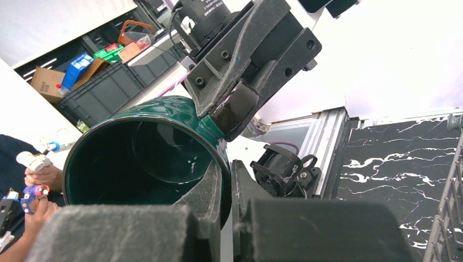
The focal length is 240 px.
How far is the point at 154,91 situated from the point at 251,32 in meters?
2.229

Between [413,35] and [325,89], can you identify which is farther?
[325,89]

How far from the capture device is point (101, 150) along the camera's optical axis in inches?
5.60

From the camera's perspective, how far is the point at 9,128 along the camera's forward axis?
1.581 metres

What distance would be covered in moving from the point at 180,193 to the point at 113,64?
2.273 meters

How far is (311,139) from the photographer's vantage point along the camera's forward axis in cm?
64.3

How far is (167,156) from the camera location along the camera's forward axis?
18.0cm

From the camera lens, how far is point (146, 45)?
2.340 metres

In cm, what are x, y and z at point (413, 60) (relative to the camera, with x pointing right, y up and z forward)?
(38.6, 15.6, 49.8)

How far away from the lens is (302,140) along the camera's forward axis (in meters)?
0.666

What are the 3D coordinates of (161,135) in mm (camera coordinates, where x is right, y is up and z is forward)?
(-53, -2, 177)

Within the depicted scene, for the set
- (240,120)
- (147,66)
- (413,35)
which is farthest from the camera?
(147,66)

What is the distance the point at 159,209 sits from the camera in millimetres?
34

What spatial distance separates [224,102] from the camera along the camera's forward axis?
12.7 cm

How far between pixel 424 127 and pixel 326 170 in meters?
0.209

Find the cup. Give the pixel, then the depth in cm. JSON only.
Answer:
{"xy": [136, 158], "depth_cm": 17.3}

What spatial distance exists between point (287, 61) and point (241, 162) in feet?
0.301

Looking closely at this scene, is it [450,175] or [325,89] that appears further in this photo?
[325,89]
